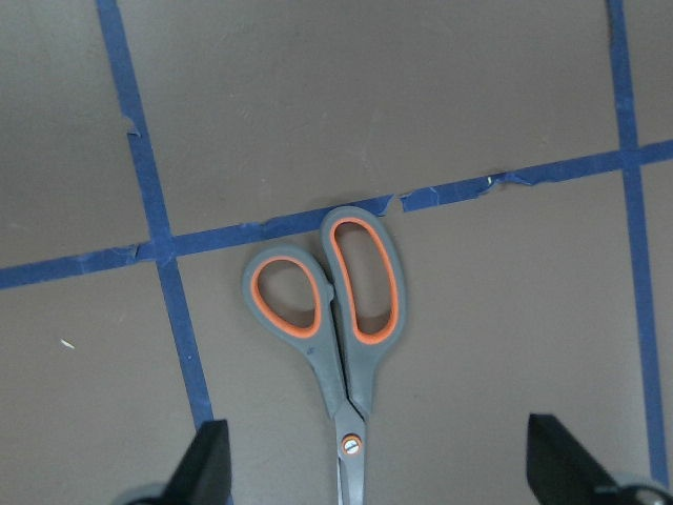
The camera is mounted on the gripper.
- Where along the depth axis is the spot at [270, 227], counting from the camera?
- Roughly 24.0 cm
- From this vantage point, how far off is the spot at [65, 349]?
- Roughly 24.0 cm
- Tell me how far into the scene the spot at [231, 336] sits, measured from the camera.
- Roughly 24.6 cm
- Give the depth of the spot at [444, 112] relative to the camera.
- Roughly 24.0 cm
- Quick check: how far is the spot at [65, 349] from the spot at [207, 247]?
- Roughly 8.6 cm
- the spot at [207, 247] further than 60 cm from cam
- Nope
